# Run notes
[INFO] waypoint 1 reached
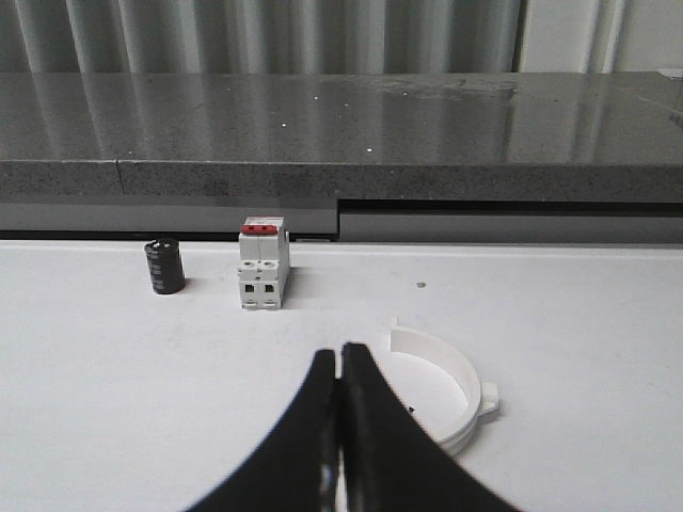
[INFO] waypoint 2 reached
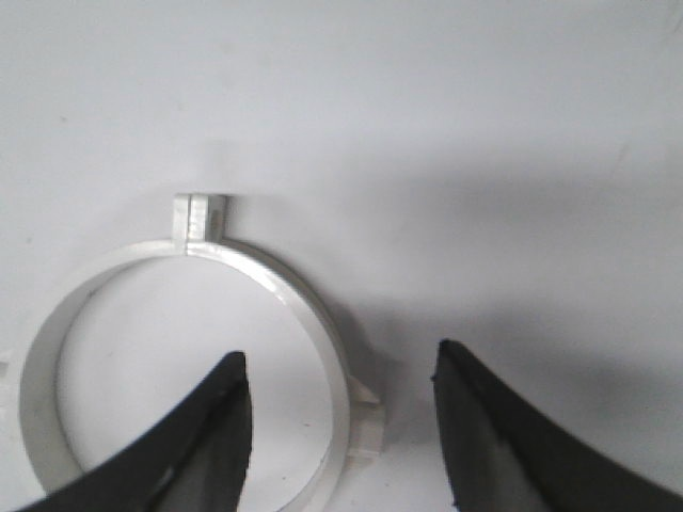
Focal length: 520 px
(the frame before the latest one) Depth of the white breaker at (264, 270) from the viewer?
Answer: 0.460 m
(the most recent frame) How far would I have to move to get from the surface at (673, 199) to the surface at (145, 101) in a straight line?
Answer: 0.191 m
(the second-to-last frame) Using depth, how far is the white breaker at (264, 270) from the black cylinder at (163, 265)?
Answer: 0.098 m
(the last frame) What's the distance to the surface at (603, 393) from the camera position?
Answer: 0.189 m
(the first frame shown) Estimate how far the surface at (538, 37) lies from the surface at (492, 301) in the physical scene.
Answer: 0.719 m
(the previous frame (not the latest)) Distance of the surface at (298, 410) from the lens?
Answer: 0.086 m
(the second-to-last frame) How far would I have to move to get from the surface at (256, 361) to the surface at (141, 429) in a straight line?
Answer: 0.095 m
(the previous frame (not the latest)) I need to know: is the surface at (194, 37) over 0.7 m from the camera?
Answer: yes
